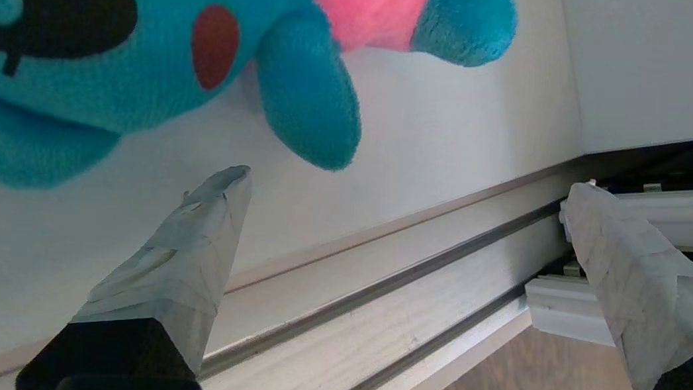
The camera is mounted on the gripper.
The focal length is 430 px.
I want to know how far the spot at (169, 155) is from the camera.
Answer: 156 millimeters
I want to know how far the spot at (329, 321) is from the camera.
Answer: 196 millimeters
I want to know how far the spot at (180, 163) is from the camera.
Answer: 158 millimeters
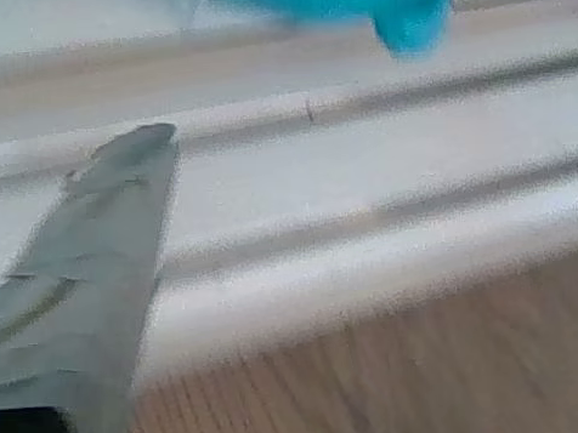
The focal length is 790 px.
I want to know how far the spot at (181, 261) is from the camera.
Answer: 265 millimeters
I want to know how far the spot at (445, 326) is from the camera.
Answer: 376 millimeters
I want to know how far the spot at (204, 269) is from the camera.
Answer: 268 millimeters
